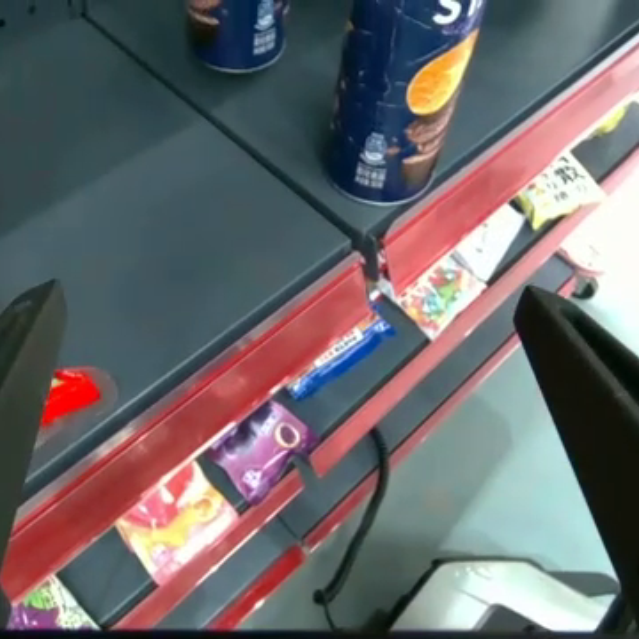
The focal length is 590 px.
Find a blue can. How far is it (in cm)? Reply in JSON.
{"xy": [412, 36], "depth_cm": 26.0}
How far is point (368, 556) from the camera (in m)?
1.12
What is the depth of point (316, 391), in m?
0.73
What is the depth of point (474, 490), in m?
1.20
